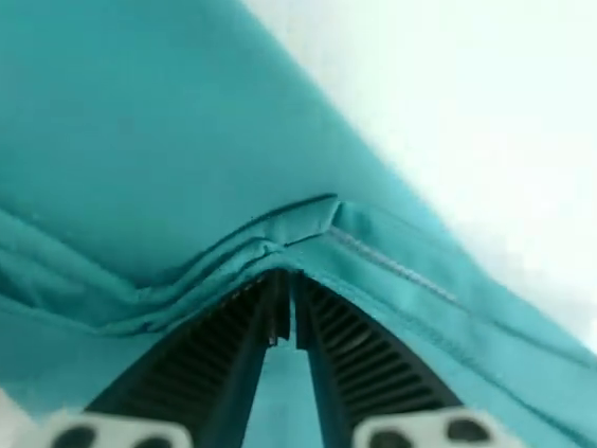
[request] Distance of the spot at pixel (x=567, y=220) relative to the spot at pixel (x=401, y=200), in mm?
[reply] About 51 mm.
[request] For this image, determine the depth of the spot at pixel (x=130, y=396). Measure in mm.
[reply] About 86 mm.
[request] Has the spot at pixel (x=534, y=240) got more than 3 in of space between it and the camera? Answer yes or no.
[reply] Yes.
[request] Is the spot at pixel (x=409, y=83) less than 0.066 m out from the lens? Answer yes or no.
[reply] No.
